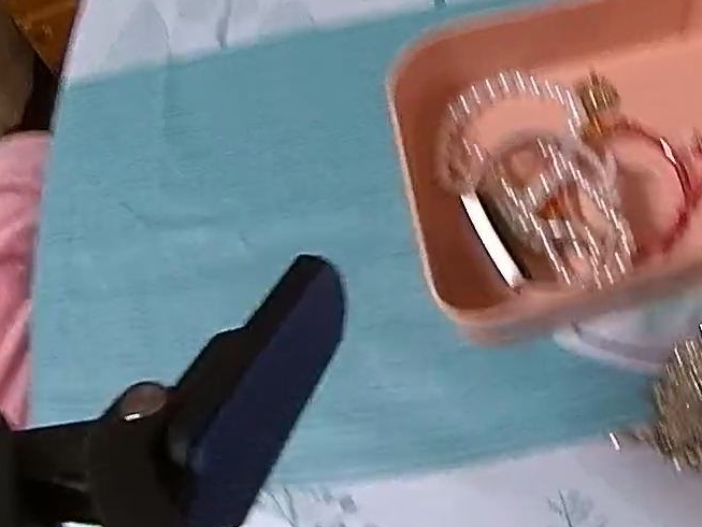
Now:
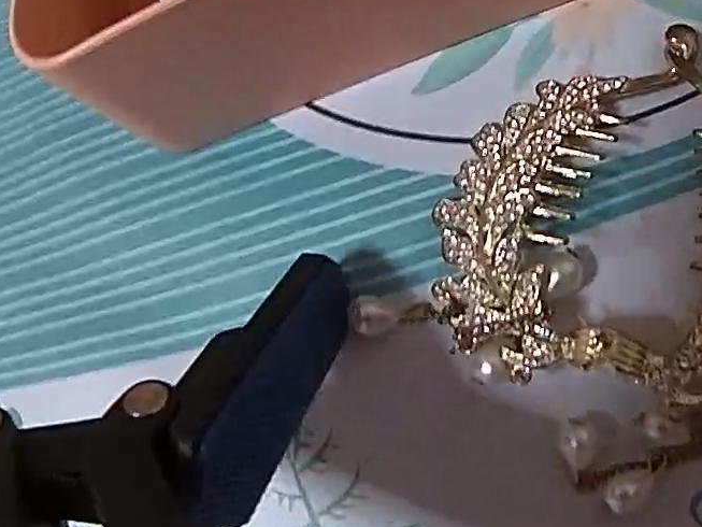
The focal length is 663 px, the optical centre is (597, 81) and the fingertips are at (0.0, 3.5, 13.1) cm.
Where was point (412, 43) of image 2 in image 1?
[636, 303]
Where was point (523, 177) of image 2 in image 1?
[696, 375]
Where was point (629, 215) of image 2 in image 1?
out of view
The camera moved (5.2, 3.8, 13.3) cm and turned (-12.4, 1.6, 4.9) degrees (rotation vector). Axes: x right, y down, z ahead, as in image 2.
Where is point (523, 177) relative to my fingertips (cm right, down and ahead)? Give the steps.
Same point in image 1: (696, 375)
Lens distortion: too large to triangulate
Depth ≈ 12.0 cm
Right of the camera = (x − centre x) × depth ÷ focal length = (523 − 597) × 12.0 ÷ 663 = -1.3 cm
Down from the camera = (y − centre y) × depth ÷ focal length = (177 − 81) × 12.0 ÷ 663 = 1.7 cm
Offset = (right, down, depth) − fingertips = (-1.3, 1.7, 12.0) − (0.0, 3.5, 13.1) = (-1.3, -1.8, -1.1) cm
Between the fingers? no
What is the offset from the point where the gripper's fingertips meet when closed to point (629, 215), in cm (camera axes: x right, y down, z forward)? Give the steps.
Same point in image 1: out of view, so can't triangulate
Depth ≈ 12.3 cm
Right of the camera = (x − centre x) × depth ÷ focal length = (629 − 597) × 12.3 ÷ 663 = 0.6 cm
Down from the camera = (y − centre y) × depth ÷ focal length = (215 − 81) × 12.3 ÷ 663 = 2.5 cm
Offset = (right, down, depth) − fingertips = (0.6, 2.5, 12.3) − (0.0, 3.5, 13.1) = (0.6, -1.0, -0.8) cm
Between the fingers? maybe
